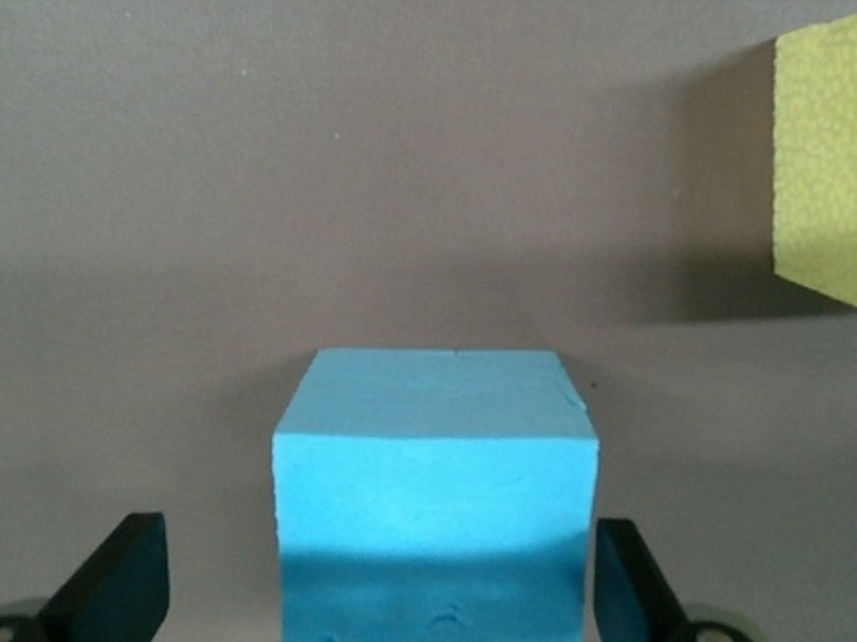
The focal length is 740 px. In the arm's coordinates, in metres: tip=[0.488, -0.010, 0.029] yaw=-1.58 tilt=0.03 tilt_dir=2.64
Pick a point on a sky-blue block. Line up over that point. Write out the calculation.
Sky-blue block: pixel (438, 468)
Spot straight below the gripper: (387, 534)
Error right in the picture ≈ 0.012 m
Error up in the picture ≈ 0.026 m
Picture right, in the arm's axes = (cos(yaw), sin(yaw)) = (cos(-1.58), sin(-1.58)) = (-0.009, -1.000)
Picture up, in the arm's axes = (-sin(yaw), cos(yaw)) = (1.000, -0.009)
Move = error right × picture right + error up × picture up = 0.012 × (-0.009, -1.000) + 0.026 × (1.000, -0.009) = (0.026, -0.012) m
Target = tip + move = (0.488, -0.010) + (0.026, -0.012) = (0.514, -0.022) m
Distance to move = √(0.026² + (-0.012)²) = 0.029 m
Lined up before the move (within 0.02 m)? 0.029 ≥ 0.02, so no
